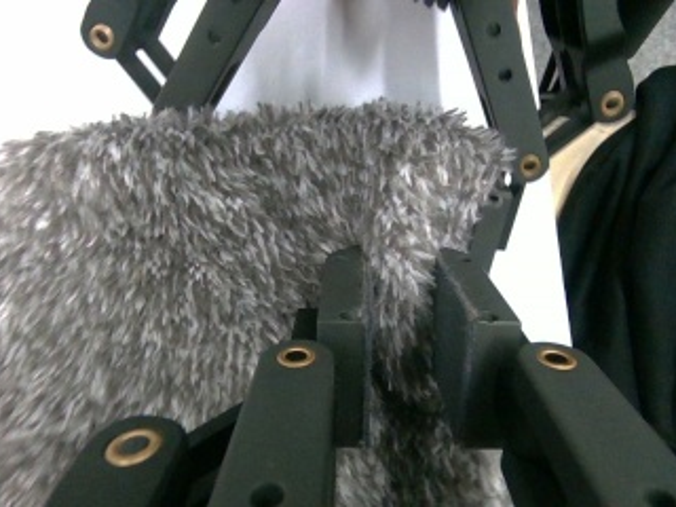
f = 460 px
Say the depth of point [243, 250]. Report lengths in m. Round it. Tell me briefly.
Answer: The camera is separated from point [243, 250] by 0.10 m.
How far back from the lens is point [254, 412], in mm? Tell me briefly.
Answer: Point [254, 412] lies at roughly 57 mm from the camera.
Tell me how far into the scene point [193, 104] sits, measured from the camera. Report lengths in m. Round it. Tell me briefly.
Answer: The range from the camera to point [193, 104] is 0.12 m.
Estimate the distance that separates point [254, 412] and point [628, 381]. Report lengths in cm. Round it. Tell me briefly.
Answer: The 3D distance between point [254, 412] and point [628, 381] comes to 23 cm.
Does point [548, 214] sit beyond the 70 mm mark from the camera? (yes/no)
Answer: Yes
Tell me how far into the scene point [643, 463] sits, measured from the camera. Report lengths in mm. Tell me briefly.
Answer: Point [643, 463] has a depth from the camera of 48 mm.
